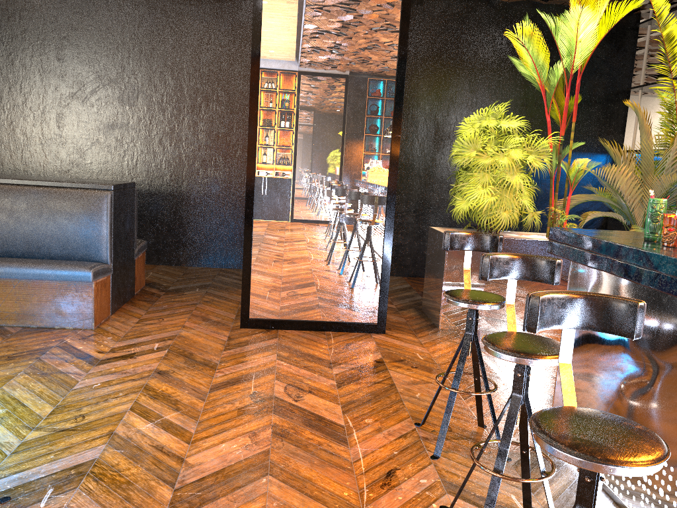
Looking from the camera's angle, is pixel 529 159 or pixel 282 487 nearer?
pixel 282 487

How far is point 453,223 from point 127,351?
4.86 metres

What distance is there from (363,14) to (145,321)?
123 inches

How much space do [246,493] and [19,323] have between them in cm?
303

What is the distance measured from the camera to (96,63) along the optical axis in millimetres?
7166

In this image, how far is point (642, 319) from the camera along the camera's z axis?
1587 mm

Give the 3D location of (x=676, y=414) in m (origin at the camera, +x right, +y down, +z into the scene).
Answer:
(1.31, 0.62, 2.27)

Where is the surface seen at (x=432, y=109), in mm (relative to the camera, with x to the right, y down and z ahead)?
(1210, -1868, 7582)

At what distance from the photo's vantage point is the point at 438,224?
782cm

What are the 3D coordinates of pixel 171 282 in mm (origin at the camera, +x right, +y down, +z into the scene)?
(-1879, 324, 6601)

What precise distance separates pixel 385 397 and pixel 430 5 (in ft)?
18.2

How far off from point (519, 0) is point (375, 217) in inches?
170

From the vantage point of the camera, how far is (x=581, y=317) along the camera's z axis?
5.41 ft

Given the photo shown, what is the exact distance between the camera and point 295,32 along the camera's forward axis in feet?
15.4

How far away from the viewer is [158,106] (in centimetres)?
730

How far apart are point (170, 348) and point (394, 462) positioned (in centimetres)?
214

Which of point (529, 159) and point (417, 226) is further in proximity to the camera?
point (417, 226)

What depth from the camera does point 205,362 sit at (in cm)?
411

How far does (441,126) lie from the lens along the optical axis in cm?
762

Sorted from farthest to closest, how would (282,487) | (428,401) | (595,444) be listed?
(428,401)
(282,487)
(595,444)

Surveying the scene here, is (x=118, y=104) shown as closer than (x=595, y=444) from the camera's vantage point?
No

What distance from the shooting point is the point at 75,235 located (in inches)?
193

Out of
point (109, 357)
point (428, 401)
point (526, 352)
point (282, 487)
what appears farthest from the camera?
point (109, 357)
